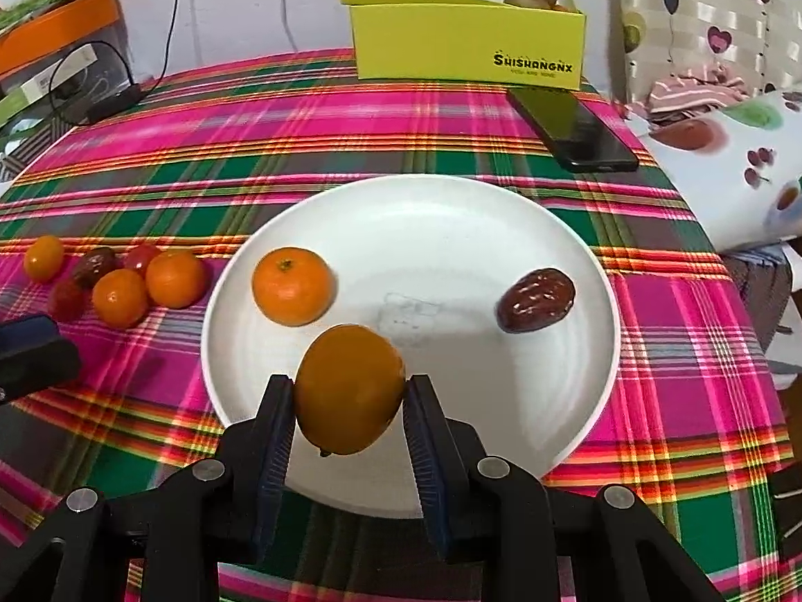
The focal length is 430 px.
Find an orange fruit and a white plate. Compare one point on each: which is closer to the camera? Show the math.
Orange fruit: pixel (291, 279), depth ≈ 19.9 cm
White plate: pixel (422, 254), depth ≈ 23.7 cm
Depths: 19.9 < 23.7
Answer: orange fruit
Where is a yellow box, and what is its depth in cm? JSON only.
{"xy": [430, 16], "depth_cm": 39.6}
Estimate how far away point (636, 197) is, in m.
0.259
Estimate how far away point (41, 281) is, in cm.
27.5
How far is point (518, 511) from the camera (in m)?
0.063
